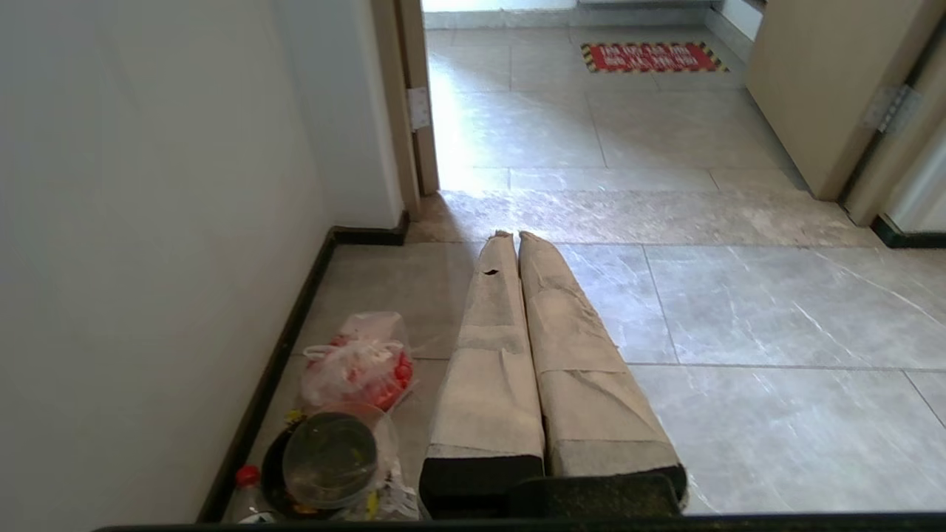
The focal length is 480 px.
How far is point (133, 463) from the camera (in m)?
0.57
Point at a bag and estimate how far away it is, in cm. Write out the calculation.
Pixel: (359, 370)
Edge pixels: (306, 357), (411, 362)
Size in pixels = sqrt((411 - 306)**2 + (362 - 357)**2) = 105 px
True size ~ 18.3 cm
Distance from the camera = focal length * true size / size in pixels = 480 * 18.3 / 105 = 83.7 cm
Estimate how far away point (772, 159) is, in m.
1.48
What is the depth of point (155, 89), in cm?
59.6
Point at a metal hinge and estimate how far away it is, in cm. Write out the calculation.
Pixel: (418, 100)
Edge pixels: (417, 87), (422, 127)
Size in pixels = sqrt((422 - 417)**2 + (127 - 87)**2) = 40 px
True size ~ 9.7 cm
Distance from the camera = focal length * true size / size in pixels = 480 * 9.7 / 40 = 116.4 cm
